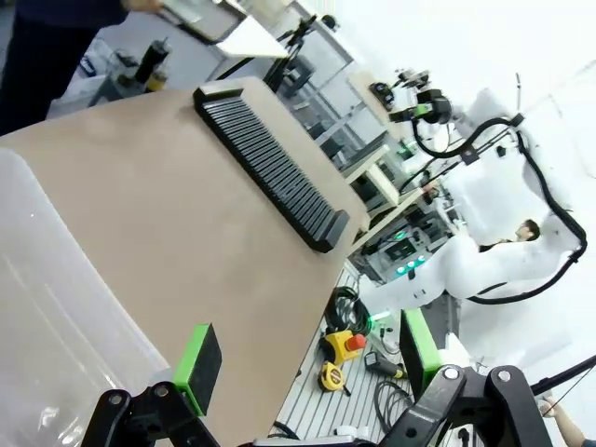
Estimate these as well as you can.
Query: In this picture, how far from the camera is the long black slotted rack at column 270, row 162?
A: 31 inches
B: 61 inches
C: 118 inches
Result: A: 31 inches
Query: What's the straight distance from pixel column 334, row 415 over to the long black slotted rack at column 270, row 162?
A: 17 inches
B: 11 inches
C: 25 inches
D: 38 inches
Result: C: 25 inches
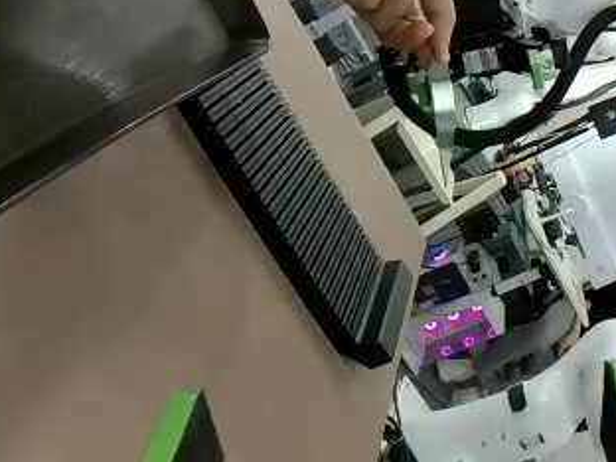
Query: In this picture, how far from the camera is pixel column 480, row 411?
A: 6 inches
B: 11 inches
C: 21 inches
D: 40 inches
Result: D: 40 inches
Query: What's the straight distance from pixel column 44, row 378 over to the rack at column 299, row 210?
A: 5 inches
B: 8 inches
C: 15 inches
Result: C: 15 inches
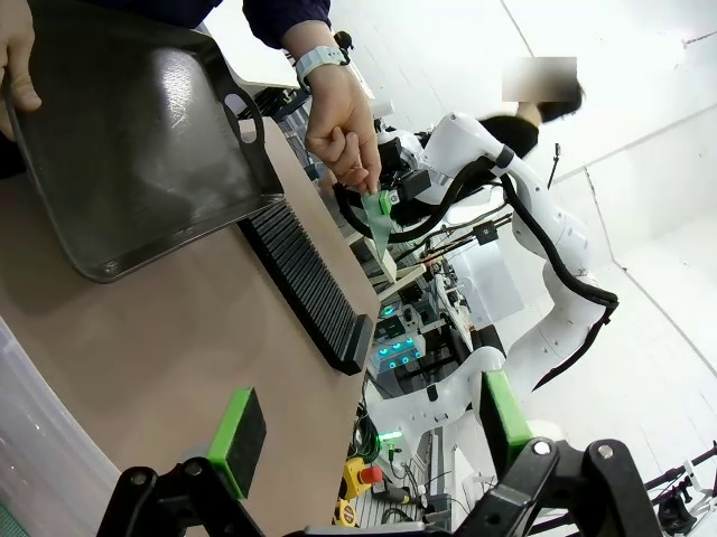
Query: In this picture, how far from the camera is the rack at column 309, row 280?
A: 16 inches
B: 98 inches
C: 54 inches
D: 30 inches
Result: D: 30 inches
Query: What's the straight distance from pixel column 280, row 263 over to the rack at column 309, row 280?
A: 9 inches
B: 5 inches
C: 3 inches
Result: C: 3 inches
